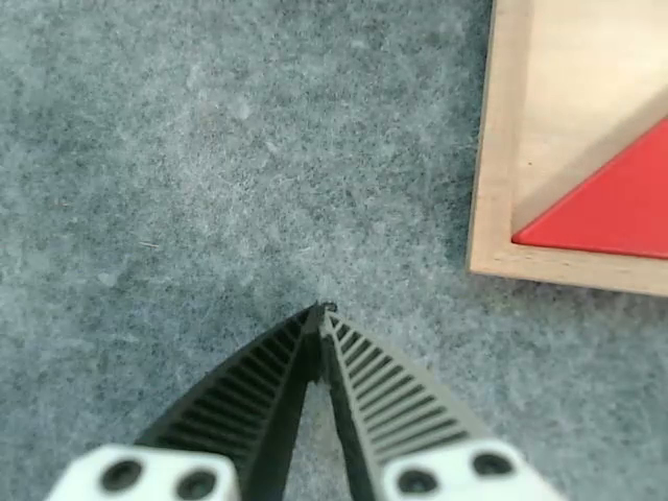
Looking at this photo, what's the depth of the spot at pixel x=315, y=17? In cm, please. Tell me briefly.
=> It's about 14.4 centimetres away.
Give the depth of the spot at pixel x=79, y=477 relative to the camera. In cm, please. Tell me briefly.
=> Somewhere near 7.1 centimetres.
So how far is the spot at pixel x=27, y=229 from the spot at pixel x=332, y=88? In cm, please. Tell me briefly.
=> It comes to 10.3 centimetres.
Not the pixel distance, the real one: how far is the spot at pixel x=79, y=477 from the spot at pixel x=331, y=460? In cm, please. Tell me briefly.
=> ~7.4 centimetres
Compute the depth of the spot at pixel x=287, y=77 in camera coordinates. In cm, please. Tell me briefly.
=> About 14.3 centimetres.
